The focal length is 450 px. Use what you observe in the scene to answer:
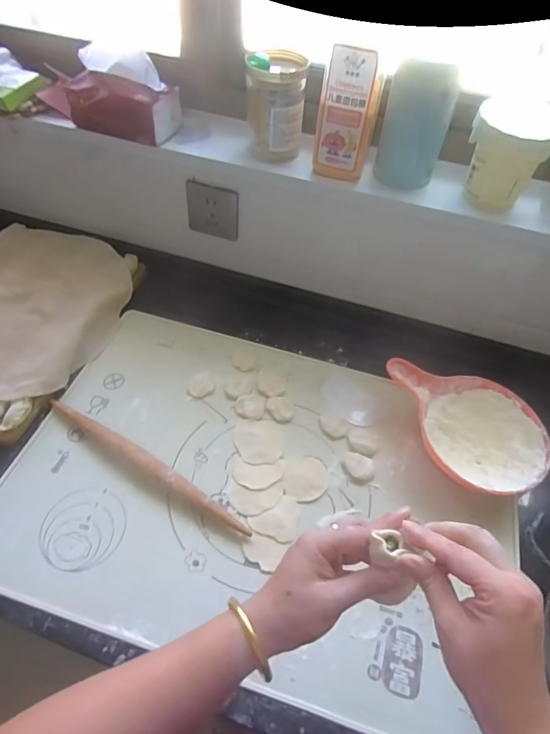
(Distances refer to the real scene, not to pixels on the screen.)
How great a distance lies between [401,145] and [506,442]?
1.420 feet

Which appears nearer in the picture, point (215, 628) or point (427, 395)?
point (215, 628)

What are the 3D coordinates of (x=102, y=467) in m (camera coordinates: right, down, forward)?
(-0.233, 0.136, 0.612)

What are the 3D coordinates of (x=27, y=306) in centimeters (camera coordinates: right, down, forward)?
(-40.7, -9.9, 74.2)

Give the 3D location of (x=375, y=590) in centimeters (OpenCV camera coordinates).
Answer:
(7.0, 15.6, 31.5)

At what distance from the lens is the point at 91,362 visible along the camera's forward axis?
2.348 feet

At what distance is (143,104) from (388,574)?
671mm

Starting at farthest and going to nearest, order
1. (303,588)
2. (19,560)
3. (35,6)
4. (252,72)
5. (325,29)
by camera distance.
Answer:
1. (35,6)
2. (325,29)
3. (252,72)
4. (19,560)
5. (303,588)

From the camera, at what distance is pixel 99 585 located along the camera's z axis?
52.0cm

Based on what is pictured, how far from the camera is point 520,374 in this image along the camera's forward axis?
3.188ft

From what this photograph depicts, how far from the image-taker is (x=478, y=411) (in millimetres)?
652

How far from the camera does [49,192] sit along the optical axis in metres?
0.909

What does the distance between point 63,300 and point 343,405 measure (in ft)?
1.603

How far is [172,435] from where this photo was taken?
0.639 metres

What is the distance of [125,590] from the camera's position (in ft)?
1.693

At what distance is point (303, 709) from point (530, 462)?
1.308 ft

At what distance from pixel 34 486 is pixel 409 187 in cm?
65.7

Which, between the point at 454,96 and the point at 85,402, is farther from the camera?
the point at 85,402

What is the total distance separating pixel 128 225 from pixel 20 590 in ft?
2.167

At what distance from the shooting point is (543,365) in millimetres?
943

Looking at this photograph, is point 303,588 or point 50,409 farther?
point 50,409

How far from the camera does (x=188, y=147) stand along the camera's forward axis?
0.688 metres

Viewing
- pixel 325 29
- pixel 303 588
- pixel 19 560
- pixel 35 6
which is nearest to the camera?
pixel 303 588
